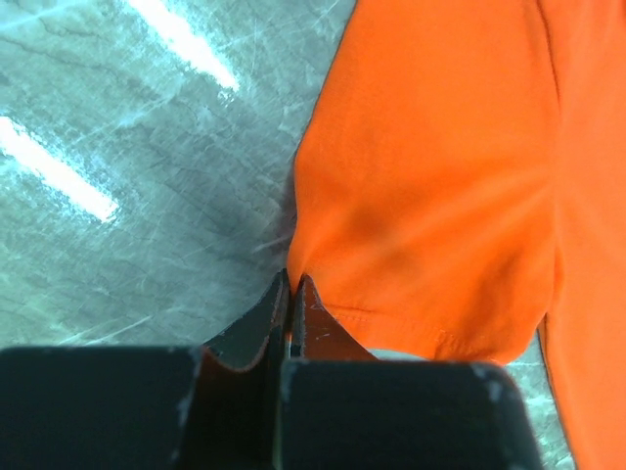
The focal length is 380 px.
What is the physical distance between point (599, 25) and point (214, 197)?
19.4 cm

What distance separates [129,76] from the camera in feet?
0.415

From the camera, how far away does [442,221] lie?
0.182 m

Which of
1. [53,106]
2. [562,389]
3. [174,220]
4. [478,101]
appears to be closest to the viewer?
[53,106]

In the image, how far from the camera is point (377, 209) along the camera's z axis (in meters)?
0.171

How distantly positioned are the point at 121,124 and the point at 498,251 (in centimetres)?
18.5

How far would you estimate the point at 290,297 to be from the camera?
4.80 inches

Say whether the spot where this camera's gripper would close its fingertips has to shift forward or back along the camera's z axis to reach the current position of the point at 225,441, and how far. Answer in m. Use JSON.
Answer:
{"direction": "back", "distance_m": 0.101}

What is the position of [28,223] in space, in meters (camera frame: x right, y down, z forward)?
(-0.097, -0.005, 0.130)

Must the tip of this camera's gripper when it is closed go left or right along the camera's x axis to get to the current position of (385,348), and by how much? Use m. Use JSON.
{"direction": "right", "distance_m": 0.045}

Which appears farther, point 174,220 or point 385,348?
point 385,348

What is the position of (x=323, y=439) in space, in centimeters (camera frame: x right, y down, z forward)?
(0.1, 1.6, 2.9)

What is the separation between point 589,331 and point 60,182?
308 mm

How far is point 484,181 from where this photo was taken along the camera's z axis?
7.17 inches

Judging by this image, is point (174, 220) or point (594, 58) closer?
point (174, 220)

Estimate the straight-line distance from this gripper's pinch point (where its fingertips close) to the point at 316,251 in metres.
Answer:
0.022

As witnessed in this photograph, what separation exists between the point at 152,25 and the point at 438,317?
0.183 meters

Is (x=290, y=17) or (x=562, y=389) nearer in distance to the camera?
(x=290, y=17)

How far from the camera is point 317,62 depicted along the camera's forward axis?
0.473ft

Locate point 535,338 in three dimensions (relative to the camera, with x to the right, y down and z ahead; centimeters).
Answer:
(14.0, 6.3, 23.7)

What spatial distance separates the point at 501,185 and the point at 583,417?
0.213 meters

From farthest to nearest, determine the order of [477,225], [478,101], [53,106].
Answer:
[477,225] → [478,101] → [53,106]

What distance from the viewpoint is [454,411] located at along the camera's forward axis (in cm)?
3.1

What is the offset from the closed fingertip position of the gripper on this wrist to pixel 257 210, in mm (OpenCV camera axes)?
(-16, -29, 5)

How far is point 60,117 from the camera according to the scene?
4.87 inches

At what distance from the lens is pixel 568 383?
10.21 inches

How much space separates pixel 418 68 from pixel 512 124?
58 mm
